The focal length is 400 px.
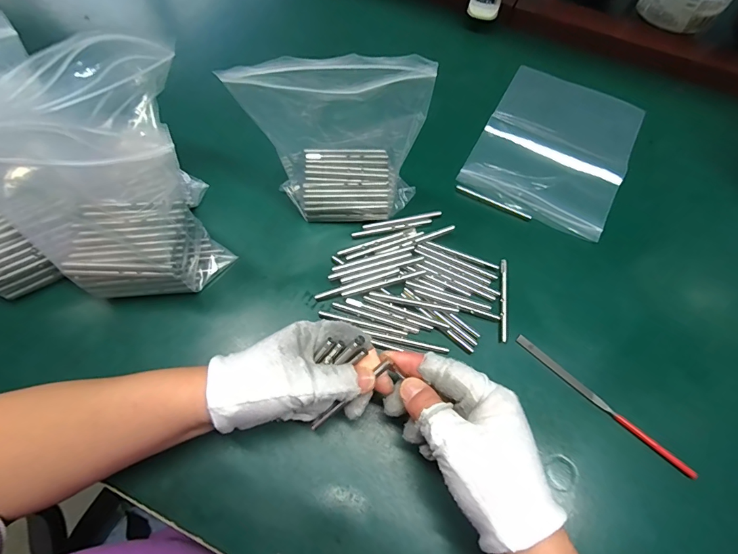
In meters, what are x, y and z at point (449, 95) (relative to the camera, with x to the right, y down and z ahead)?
(0.093, -0.209, 0.463)

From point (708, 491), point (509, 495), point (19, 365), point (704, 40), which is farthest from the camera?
point (704, 40)

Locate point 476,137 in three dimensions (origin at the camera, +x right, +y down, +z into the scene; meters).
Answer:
(0.116, -0.150, 0.432)

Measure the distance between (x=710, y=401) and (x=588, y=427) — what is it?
11.1 centimetres

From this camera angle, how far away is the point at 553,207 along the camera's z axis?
15.57 inches

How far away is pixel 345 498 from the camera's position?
0.975 feet

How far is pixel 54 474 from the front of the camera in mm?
261

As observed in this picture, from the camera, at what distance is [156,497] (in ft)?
0.968

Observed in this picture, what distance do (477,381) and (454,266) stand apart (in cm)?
14.0

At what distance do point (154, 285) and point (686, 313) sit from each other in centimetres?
45.8

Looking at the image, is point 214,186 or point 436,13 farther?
point 436,13

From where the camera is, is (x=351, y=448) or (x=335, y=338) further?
(x=351, y=448)

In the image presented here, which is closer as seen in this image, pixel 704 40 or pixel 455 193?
pixel 455 193

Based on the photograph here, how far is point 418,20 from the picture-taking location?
0.523 meters

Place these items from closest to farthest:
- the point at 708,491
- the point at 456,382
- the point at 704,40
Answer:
the point at 456,382 → the point at 708,491 → the point at 704,40

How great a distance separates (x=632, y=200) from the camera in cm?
40.1

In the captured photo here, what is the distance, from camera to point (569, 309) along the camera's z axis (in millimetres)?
361

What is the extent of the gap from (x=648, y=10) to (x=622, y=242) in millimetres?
305

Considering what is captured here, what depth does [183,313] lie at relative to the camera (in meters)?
0.357

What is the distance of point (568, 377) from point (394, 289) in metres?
0.164

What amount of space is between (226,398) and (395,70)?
23.9 centimetres

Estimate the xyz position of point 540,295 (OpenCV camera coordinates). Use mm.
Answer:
(157, 17, 367)

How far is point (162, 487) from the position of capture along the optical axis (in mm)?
298
